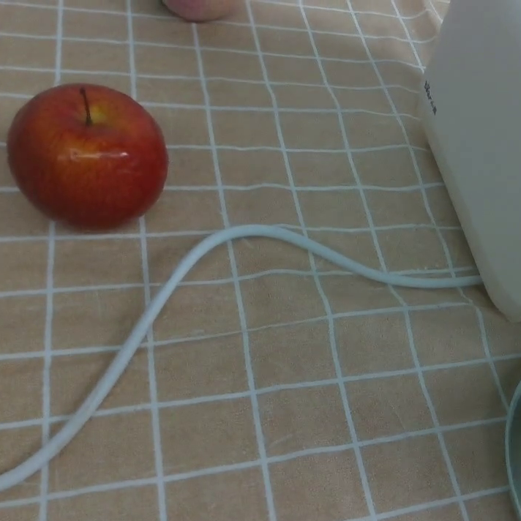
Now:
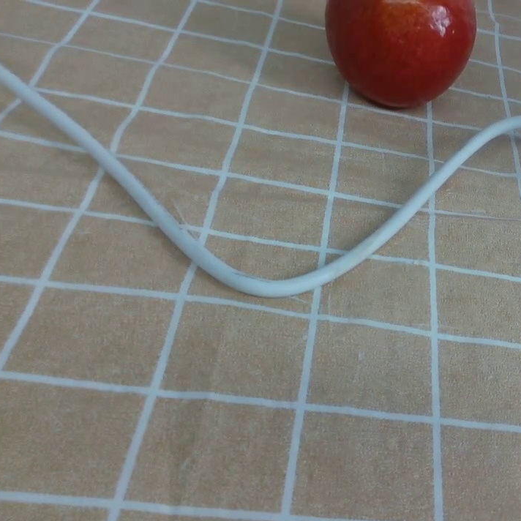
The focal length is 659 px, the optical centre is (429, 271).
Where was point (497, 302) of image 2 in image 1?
[218, 425]
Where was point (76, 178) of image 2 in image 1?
out of view
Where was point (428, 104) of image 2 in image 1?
[140, 218]
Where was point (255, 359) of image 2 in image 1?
out of view
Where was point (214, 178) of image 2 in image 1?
out of view
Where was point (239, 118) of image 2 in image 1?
out of view
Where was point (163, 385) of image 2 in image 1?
out of view
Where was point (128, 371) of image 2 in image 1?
out of view
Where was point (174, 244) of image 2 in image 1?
out of view
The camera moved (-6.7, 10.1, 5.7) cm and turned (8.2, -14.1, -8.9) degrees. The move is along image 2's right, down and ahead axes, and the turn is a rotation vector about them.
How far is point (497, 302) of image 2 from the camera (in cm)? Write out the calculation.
Match in image 1: (218, 425)
Lens distortion: small
Without the rotation = (218, 425) rotated by (-8.2, 14.1, 8.9) degrees = (354, 495)
Parallax in y = 495 - 302 = 193 px
Pixels from centre = 495 - 271 = 224 px
Depth = (focal length * move down - pixels from centre * move ahead) / parallax = (659 * 10.1 - 224 * 5.7) / 193 = (6655.9 - 1276.8) / 193 = 5379.1 / 193 = 27.9 cm
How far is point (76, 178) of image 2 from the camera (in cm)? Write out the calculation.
Match in image 1: out of view, so can't triangulate
Estimated depth ≈ 25.6 cm
